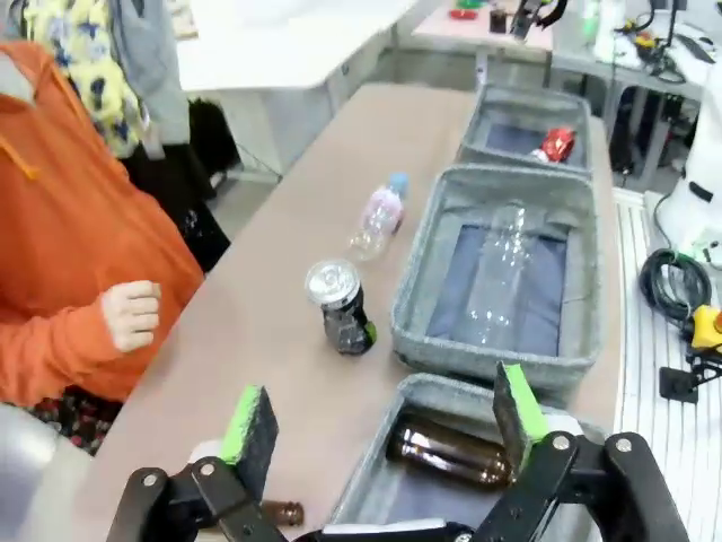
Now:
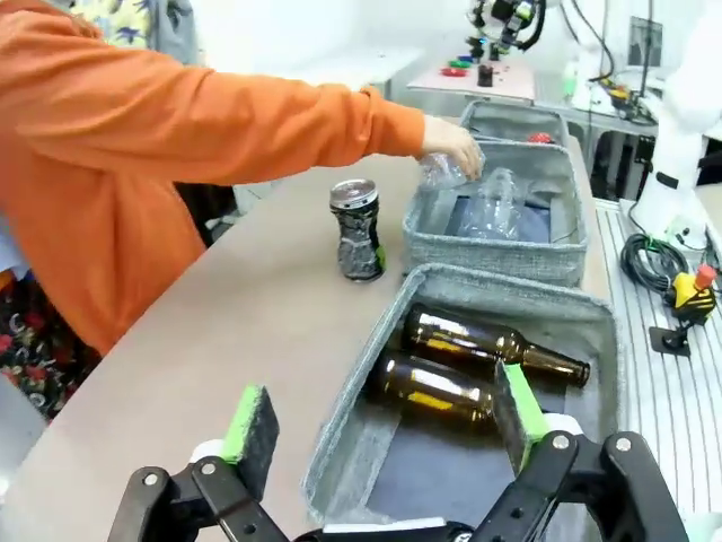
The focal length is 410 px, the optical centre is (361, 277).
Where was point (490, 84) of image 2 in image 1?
[503, 30]
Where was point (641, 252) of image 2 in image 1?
[663, 268]
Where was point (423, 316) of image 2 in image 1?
[409, 433]
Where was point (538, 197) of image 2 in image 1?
[554, 227]
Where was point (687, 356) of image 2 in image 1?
[694, 404]
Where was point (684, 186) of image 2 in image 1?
[718, 199]
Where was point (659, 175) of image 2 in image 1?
[692, 185]
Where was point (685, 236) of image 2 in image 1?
[712, 250]
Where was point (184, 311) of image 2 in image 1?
[174, 386]
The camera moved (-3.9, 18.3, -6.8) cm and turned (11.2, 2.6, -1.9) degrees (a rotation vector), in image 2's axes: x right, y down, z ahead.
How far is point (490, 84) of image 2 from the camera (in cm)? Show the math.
Same point in image 1: (503, 30)
Lens distortion: too large to triangulate
Depth ~ 173.0 cm
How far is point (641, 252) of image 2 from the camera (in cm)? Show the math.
Same point in image 1: (663, 268)
Lens distortion: too large to triangulate
Depth ~ 73.2 cm
